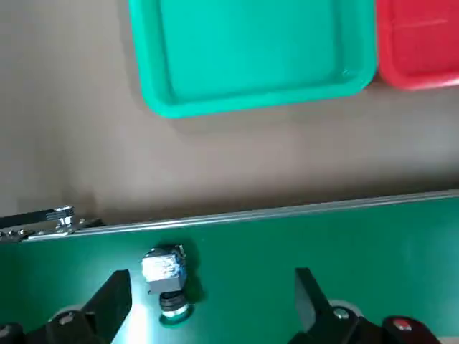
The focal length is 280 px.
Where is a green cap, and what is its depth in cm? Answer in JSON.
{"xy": [176, 318], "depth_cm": 29.4}
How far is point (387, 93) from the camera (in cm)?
32.6
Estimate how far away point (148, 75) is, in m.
0.319
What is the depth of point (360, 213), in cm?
27.9
